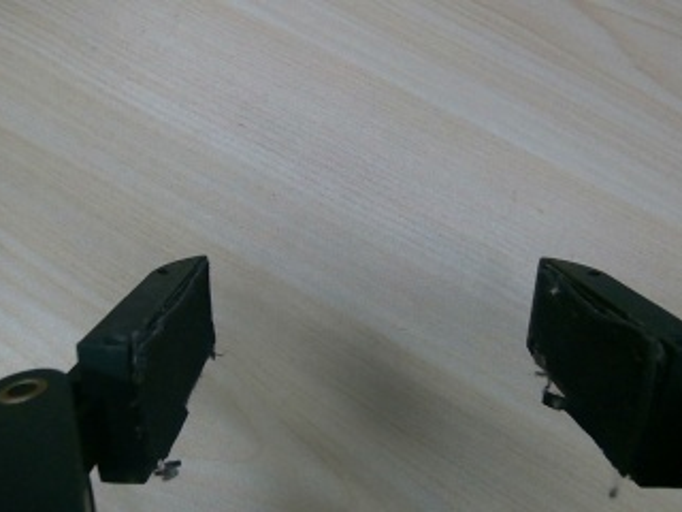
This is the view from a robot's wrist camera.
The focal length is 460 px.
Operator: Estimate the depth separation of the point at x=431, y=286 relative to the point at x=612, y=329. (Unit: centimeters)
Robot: About 7.6 centimeters
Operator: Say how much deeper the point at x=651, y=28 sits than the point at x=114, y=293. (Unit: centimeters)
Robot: About 3.7 centimeters
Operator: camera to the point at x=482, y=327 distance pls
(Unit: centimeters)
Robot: About 14.6 centimeters
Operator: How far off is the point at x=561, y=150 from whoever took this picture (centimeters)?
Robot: About 16.4 centimeters
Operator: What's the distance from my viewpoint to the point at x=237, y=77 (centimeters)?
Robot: About 16.4 centimeters
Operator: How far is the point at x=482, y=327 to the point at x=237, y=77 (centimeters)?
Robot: About 11.9 centimeters
